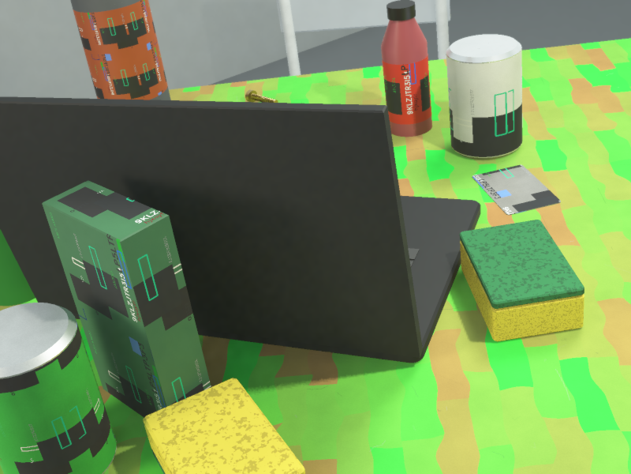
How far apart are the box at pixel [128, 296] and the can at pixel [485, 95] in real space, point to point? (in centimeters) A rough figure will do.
~46 centimetres.
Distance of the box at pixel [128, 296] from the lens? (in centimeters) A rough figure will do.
~54 centimetres.
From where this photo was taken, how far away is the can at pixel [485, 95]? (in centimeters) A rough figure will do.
~86 centimetres.
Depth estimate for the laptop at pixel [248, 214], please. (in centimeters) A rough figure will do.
~59 centimetres.
